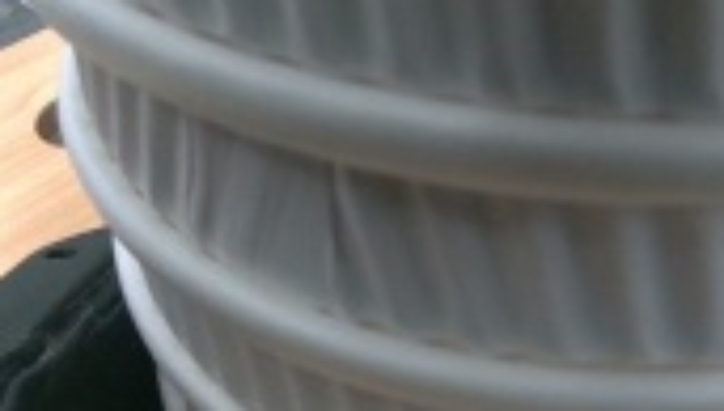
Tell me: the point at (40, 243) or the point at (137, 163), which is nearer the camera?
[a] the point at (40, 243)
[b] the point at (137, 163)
[b] the point at (137, 163)
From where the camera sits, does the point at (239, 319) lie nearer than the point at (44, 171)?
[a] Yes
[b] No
[a] Yes
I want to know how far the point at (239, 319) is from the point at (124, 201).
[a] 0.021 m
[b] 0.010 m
[b] 0.010 m
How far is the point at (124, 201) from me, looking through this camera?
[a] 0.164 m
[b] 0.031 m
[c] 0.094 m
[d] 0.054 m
[d] 0.054 m
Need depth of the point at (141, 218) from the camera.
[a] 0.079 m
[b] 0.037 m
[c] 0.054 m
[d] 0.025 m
[c] 0.054 m
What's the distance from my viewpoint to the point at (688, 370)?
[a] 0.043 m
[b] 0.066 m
[a] 0.043 m
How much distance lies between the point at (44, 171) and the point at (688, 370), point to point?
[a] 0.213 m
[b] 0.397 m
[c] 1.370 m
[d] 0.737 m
[b] 0.397 m
